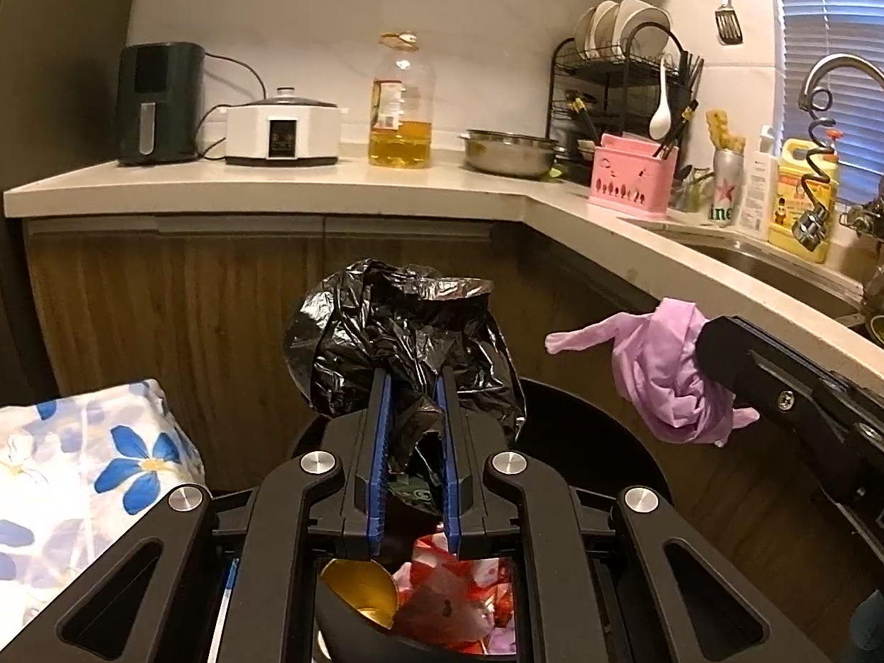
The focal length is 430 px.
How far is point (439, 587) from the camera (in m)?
0.23
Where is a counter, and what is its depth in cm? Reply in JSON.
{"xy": [278, 186], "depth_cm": 63.9}
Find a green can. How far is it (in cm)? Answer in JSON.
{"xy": [725, 186], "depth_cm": 77.2}
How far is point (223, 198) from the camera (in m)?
0.62
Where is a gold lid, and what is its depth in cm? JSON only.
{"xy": [358, 592], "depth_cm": 26.5}
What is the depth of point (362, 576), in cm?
27.1
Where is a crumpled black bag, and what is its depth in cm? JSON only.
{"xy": [397, 335], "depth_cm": 13.2}
